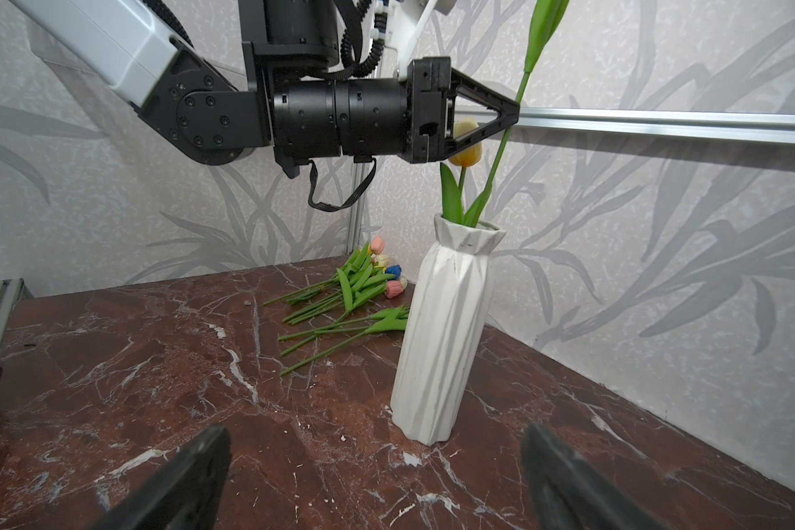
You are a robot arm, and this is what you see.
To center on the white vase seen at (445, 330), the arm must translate right.
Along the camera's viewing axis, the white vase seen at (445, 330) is 30 cm out.
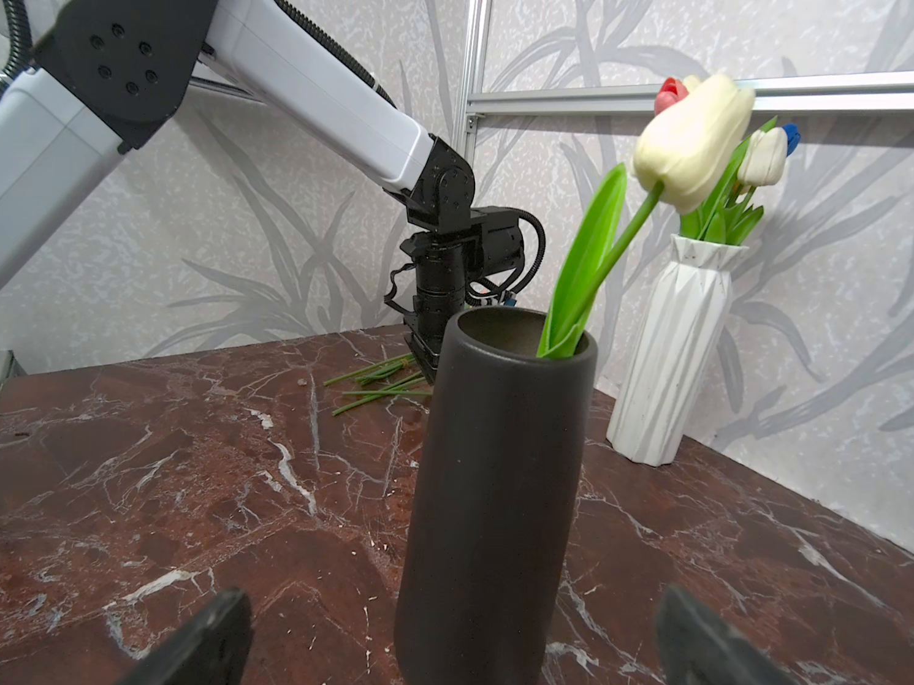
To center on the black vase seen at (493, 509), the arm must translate right.
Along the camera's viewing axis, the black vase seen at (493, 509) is 19 cm out.
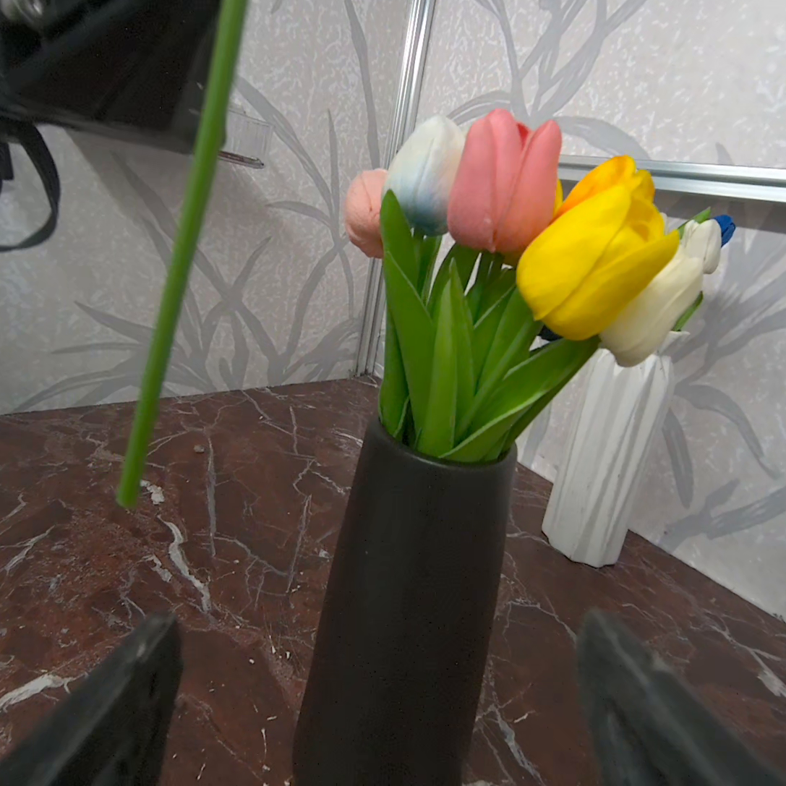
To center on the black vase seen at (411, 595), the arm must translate right.
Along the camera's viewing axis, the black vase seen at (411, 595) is 21 cm out.
